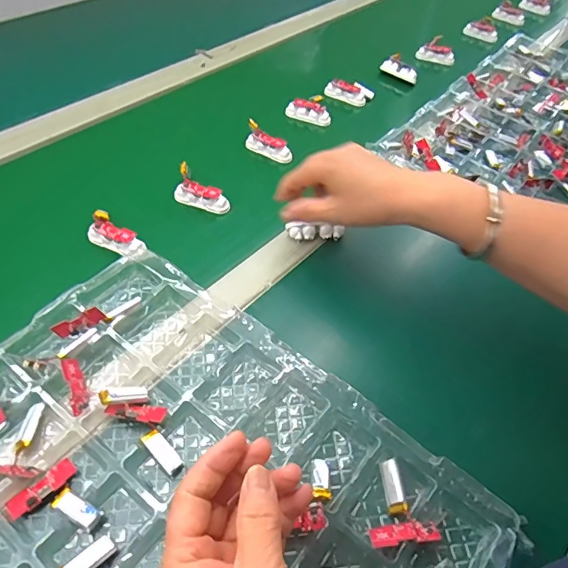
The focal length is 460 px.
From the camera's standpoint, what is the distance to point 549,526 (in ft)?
1.349

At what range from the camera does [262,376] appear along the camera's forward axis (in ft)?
1.205

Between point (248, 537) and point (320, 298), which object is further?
point (320, 298)

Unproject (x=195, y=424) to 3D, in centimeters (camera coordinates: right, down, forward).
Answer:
(-6.7, 10.6, 34.3)

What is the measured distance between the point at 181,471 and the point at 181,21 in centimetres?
82.3

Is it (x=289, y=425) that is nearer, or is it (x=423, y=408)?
(x=289, y=425)

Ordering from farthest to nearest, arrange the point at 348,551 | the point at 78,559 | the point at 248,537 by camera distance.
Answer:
the point at 348,551, the point at 78,559, the point at 248,537

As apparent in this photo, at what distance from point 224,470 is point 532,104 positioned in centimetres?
67.5

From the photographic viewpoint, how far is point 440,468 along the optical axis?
0.316 m

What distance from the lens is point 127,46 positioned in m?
0.854

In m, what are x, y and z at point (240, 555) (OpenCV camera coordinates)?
(-0.019, 0.123, 0.206)

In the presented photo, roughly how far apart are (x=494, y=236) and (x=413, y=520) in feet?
0.686

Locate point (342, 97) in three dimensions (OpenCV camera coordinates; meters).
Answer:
(0.084, -0.268, 0.653)

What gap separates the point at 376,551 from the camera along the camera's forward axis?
288 millimetres

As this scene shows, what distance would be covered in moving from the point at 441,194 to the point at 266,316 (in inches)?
9.46

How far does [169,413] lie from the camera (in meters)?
0.331

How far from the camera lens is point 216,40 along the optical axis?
2.894 ft

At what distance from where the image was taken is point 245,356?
1.233ft

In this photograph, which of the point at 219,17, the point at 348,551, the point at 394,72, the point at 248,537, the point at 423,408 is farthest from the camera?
the point at 219,17

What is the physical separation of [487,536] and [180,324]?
0.277 metres

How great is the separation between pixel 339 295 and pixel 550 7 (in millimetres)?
848

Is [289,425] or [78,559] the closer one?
[78,559]

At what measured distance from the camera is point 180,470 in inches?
12.68
